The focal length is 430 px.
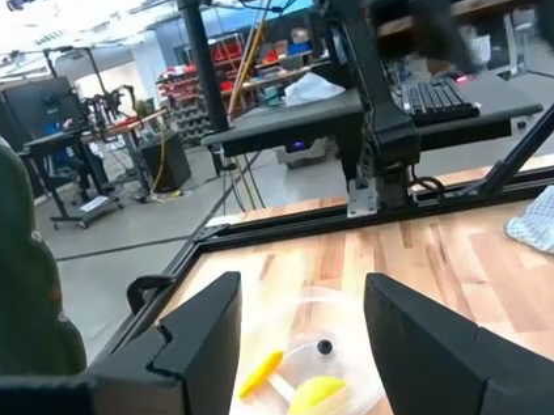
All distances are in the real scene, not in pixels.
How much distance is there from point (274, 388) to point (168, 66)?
478.6 cm

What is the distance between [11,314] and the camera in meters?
0.153

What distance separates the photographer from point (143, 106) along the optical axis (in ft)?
14.960

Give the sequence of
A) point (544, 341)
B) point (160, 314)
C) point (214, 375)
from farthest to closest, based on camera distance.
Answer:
point (160, 314)
point (544, 341)
point (214, 375)

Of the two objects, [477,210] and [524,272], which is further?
[477,210]

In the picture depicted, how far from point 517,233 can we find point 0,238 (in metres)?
0.589

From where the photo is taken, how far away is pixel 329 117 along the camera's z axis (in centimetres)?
106.9

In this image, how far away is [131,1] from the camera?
178.01 inches

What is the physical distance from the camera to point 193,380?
6.1cm

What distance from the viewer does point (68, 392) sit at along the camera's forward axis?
3.4cm

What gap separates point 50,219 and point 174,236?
2295 millimetres

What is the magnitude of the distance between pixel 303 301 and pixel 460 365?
0.505 m

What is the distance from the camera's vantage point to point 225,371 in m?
0.083

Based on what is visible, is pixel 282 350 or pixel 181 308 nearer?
pixel 181 308

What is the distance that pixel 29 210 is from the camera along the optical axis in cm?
14.8

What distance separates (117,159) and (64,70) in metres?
1.106

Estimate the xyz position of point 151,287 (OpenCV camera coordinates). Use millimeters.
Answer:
(-203, 129, 676)

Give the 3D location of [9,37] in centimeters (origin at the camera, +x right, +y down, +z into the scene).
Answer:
(-275.7, -175.6, 429.1)

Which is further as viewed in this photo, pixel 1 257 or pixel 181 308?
pixel 1 257

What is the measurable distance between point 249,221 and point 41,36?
4649 mm

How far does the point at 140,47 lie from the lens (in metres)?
4.589

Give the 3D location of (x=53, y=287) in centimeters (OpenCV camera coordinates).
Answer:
(-8.5, 3.0, 15.7)

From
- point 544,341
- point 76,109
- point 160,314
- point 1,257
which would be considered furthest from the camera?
point 76,109
